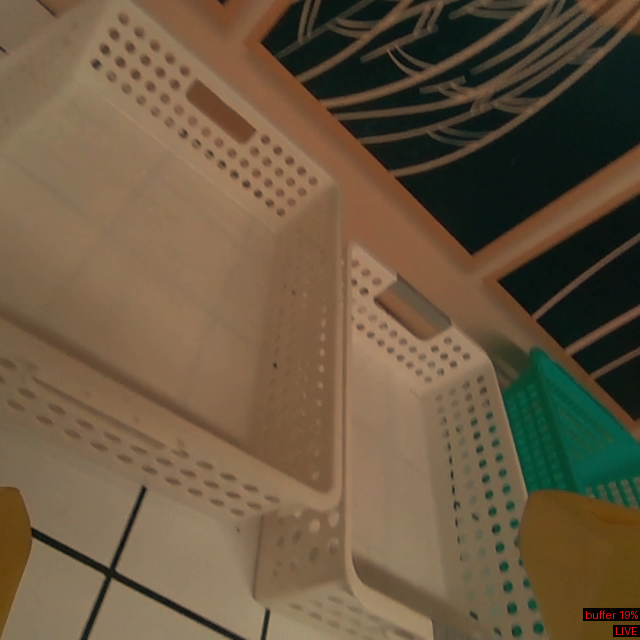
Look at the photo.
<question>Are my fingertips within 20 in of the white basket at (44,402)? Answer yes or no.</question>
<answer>yes</answer>
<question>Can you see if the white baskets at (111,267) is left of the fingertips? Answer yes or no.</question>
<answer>yes</answer>
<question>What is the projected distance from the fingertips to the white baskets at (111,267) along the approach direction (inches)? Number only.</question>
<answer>10.6</answer>
